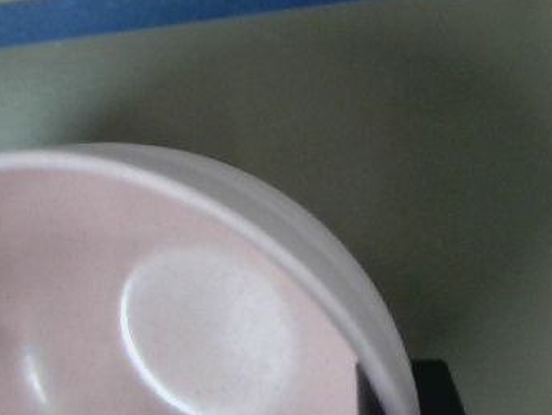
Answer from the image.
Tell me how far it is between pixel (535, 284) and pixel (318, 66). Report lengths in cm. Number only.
7.5
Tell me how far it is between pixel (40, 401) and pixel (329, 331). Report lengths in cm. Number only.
6.8
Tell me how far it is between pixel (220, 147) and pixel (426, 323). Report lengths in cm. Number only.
6.7
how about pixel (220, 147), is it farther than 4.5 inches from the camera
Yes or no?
Yes
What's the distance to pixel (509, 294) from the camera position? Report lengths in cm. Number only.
18.0
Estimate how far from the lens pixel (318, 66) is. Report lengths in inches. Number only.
6.5
